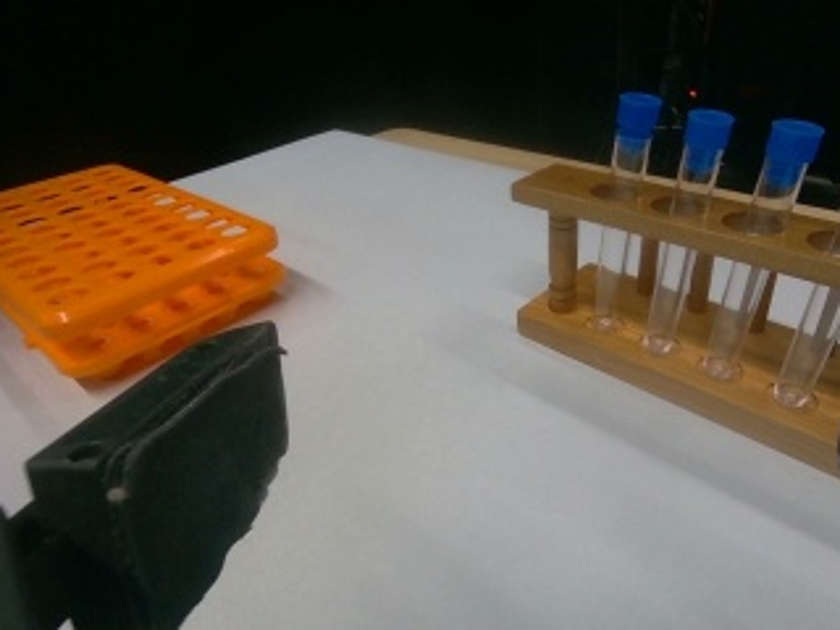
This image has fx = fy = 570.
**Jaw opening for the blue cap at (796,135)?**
15 mm

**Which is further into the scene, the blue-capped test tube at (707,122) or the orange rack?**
The orange rack

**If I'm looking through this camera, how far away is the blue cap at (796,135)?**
185 mm

